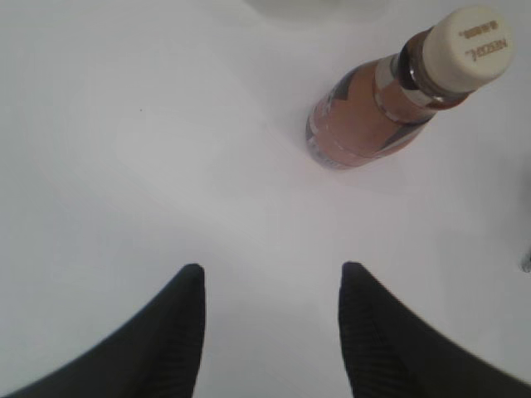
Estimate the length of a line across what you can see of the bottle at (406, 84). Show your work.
Physical size ≈ 3.7 cm
Edges: (390, 56), (428, 121)
Size in pixels = √((428 − 390)² + (121 − 56)²) = 75 px
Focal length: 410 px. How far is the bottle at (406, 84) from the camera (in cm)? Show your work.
Depth = focal length × physical size ÷ size in pixels = 410 × 3.7 ÷ 75 = 20.2 cm
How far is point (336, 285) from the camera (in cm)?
30.2
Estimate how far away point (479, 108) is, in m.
0.340
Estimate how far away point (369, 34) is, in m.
0.329
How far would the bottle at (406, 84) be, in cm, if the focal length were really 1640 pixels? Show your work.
Depth = focal length × physical size ÷ size in pixels = 1640 × 3.7 ÷ 75 = 80.9 cm
